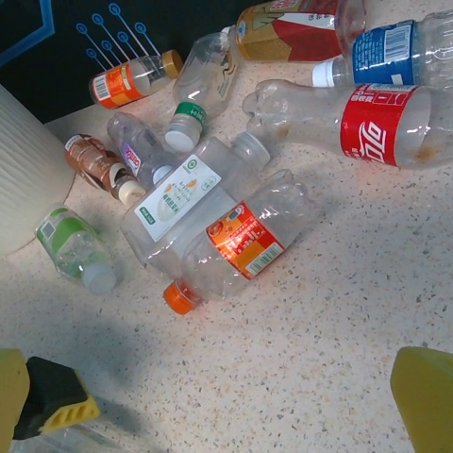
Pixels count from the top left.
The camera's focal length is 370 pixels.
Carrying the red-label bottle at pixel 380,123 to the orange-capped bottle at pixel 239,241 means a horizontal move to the left in the frame.
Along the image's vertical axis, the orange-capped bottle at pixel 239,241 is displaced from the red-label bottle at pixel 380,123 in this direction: down.
